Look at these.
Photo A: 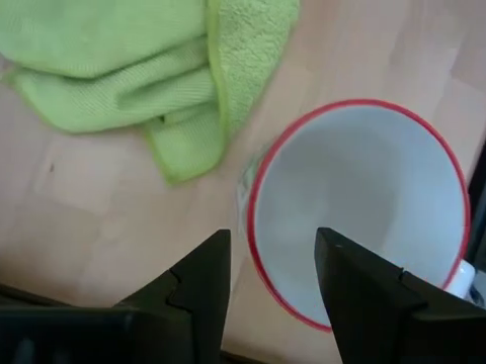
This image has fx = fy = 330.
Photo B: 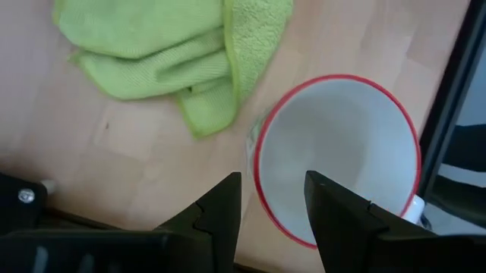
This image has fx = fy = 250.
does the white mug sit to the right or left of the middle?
right

